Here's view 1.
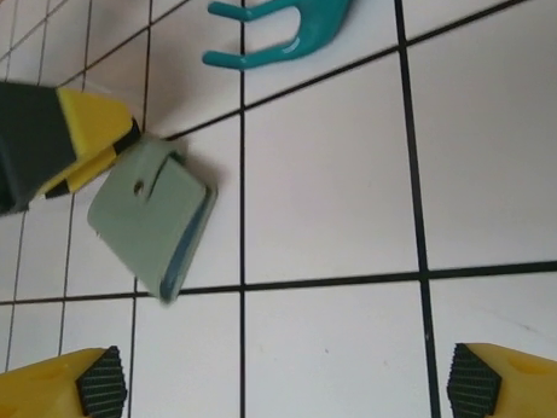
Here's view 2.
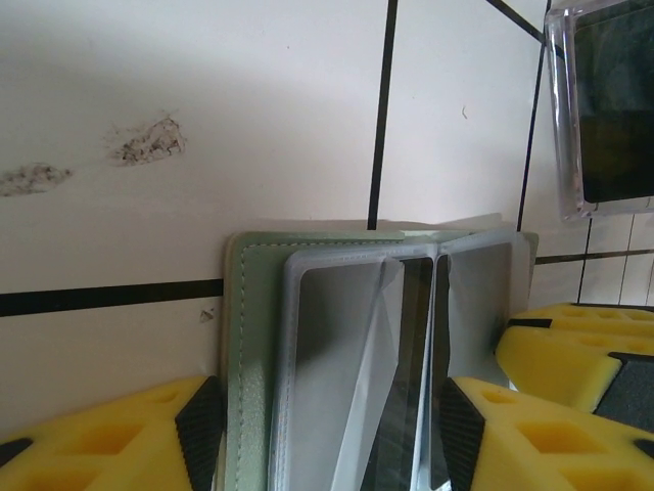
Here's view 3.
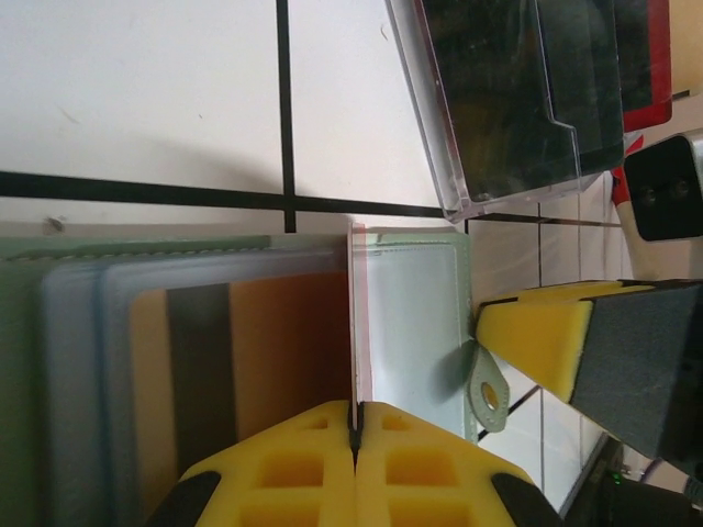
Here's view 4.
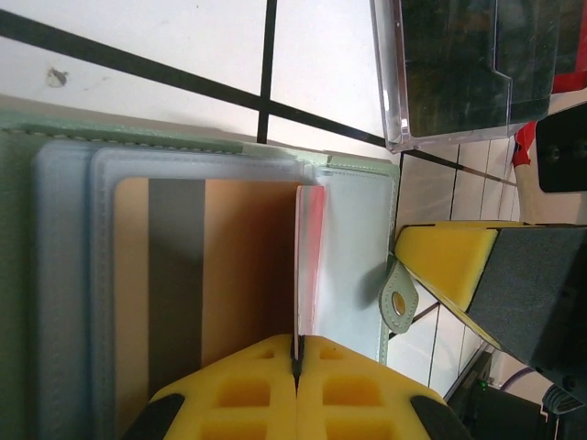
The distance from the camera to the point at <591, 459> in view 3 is 36.9cm.
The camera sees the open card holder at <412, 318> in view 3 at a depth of 14.6cm.
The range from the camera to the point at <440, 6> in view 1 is 19.8cm.
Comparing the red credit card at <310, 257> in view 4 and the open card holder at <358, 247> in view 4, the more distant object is the open card holder.
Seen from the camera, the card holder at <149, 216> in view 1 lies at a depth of 29.2cm.
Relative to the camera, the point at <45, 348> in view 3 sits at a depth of 6.7cm.
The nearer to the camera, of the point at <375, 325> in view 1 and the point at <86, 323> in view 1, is the point at <375, 325> in view 1.
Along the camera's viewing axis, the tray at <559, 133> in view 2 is 19.9cm out.
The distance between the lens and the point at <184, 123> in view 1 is 30.7cm.
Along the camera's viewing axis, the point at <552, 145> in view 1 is 16.3cm out.
